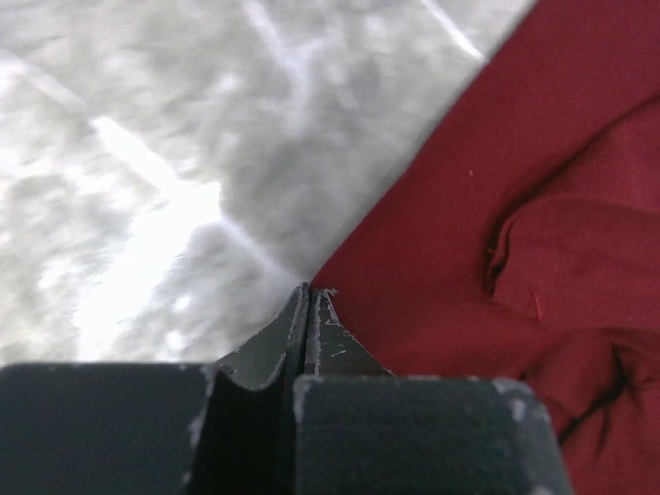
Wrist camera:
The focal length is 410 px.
**Question:** What's the z-distance of the shirt seen at (536, 155) from the camera in cm?
**Answer:** 15.6 cm

**Question:** If you stretched a string from point (449, 123) straight to the shirt seen at (536, 155), how long would it be in cm?
**Answer:** 3.8 cm

**Question:** what's the real distance point (22, 38) to point (548, 69)
(Unit: cm)
**Answer:** 17.9 cm

**Question:** Which sits in front relative to the camera, point (470, 341) or point (66, 166)?
**Answer:** Point (66, 166)

**Question:** Compute the depth of point (184, 239) in camera coordinates. (Unit: cm)
**Answer:** 14.2 cm

**Question:** How far is point (184, 239) away from point (66, 166) in cm?
**Answer:** 4.4 cm

